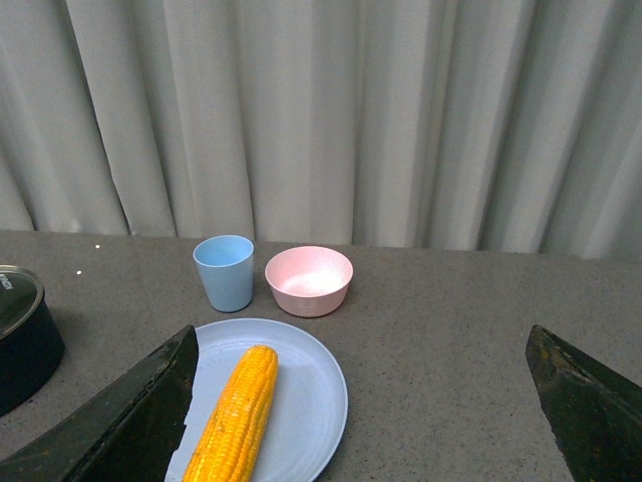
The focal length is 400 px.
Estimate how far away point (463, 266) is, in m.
0.637
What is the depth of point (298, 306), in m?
0.518
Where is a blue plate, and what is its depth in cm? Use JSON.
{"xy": [306, 424], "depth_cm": 38.6}
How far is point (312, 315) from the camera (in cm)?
52.8
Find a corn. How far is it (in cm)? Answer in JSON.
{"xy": [224, 457], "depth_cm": 30.7}
